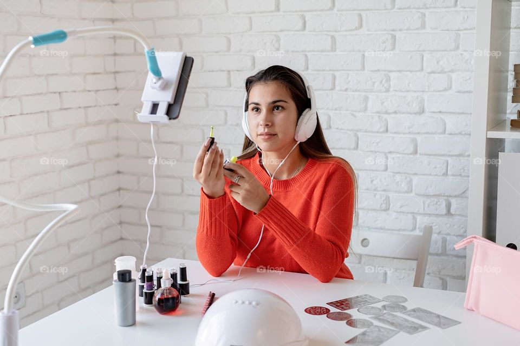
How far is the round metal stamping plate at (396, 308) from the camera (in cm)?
129.6
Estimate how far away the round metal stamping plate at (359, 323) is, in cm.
121.1
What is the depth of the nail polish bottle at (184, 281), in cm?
138.7
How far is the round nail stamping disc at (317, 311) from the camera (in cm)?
128.2
